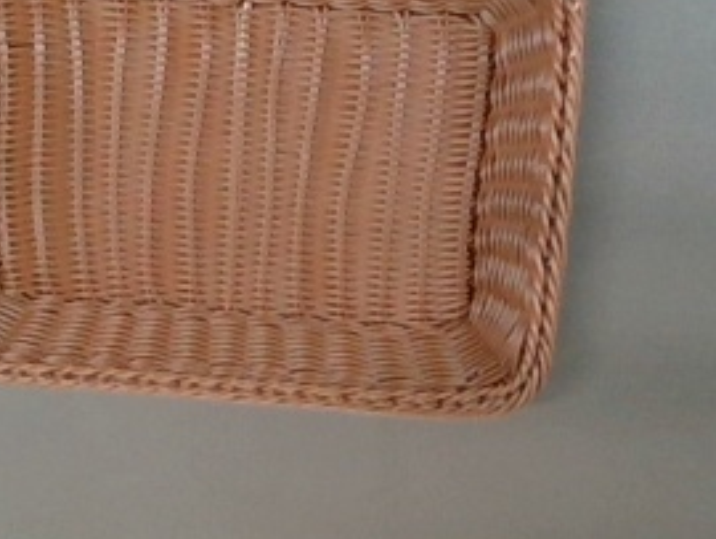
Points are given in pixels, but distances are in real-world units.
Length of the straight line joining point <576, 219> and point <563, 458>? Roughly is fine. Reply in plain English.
Roughly 6 inches.
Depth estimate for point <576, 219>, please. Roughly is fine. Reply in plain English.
It's roughly 23 inches from the lens.
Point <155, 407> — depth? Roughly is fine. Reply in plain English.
The camera is 24 inches from point <155, 407>.
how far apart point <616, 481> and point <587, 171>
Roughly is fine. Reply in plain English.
roughly 7 inches
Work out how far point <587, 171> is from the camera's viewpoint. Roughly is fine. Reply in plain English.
23 inches or so.
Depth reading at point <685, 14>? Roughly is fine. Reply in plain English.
Roughly 22 inches from the viewpoint.
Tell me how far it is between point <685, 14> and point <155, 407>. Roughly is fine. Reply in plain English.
Roughly 15 inches.
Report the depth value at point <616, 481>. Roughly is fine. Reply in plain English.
Its depth is about 24 inches.
